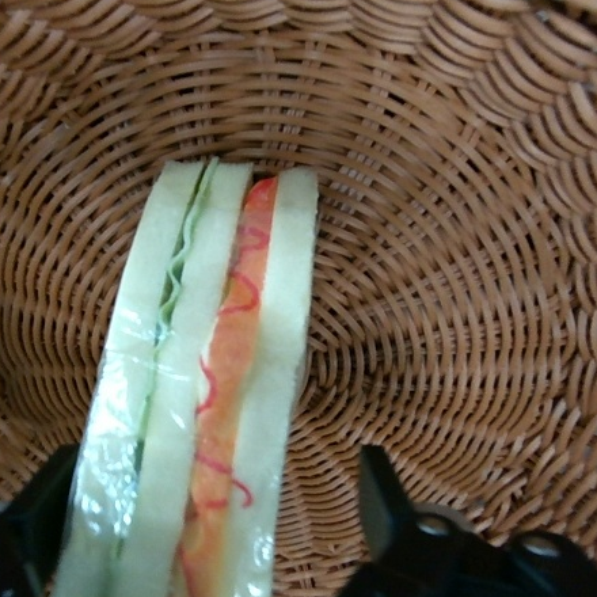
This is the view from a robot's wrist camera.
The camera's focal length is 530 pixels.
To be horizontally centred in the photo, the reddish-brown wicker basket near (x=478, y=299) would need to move left.
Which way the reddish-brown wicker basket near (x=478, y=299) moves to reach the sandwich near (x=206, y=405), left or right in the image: left.
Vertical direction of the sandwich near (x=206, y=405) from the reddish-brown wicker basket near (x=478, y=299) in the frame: down
